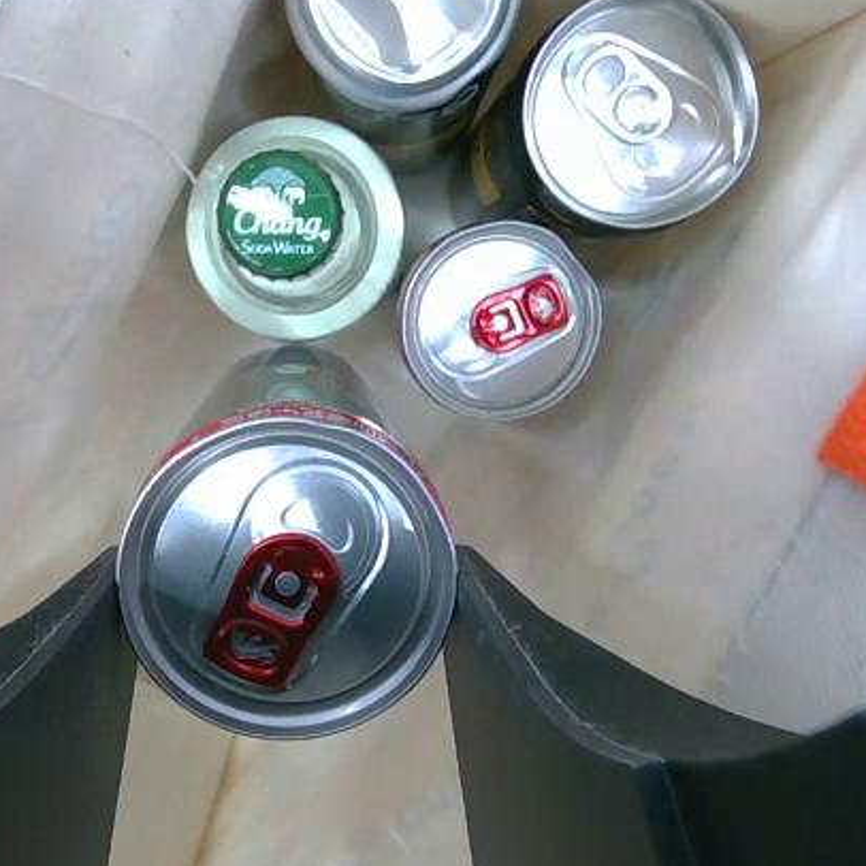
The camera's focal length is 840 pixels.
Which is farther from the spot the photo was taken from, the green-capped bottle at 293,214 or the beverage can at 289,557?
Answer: green-capped bottle
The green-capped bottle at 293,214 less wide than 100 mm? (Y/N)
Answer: Y
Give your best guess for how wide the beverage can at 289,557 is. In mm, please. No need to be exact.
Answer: 51
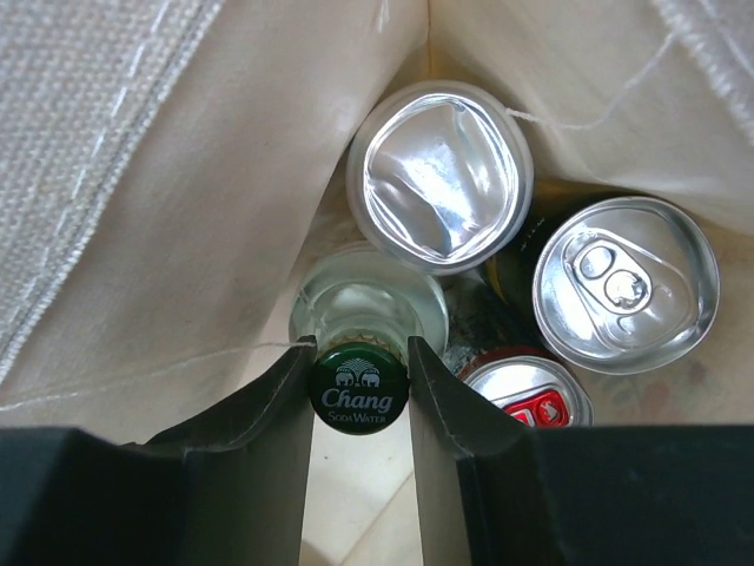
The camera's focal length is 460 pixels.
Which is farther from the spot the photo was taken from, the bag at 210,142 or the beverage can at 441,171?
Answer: beverage can
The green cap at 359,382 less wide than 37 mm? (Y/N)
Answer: Y
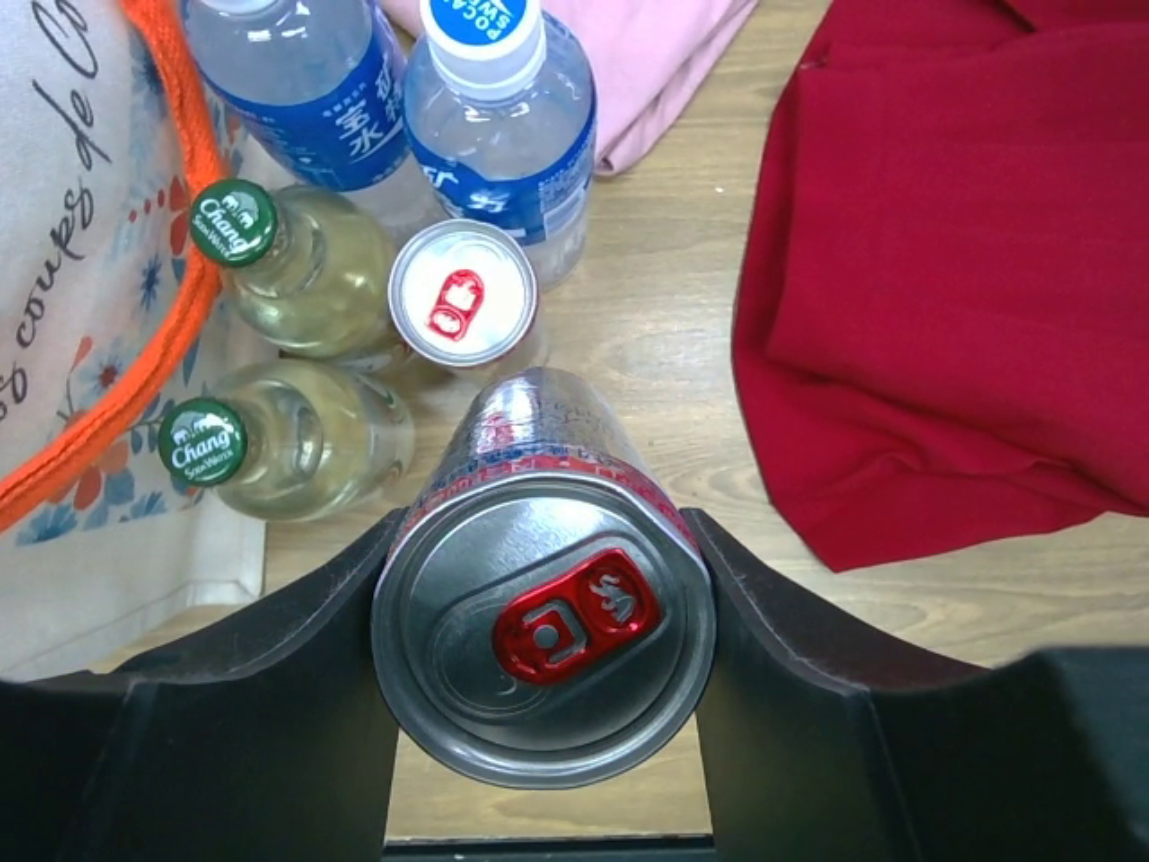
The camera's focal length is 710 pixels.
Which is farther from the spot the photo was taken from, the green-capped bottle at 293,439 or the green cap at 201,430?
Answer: green-capped bottle
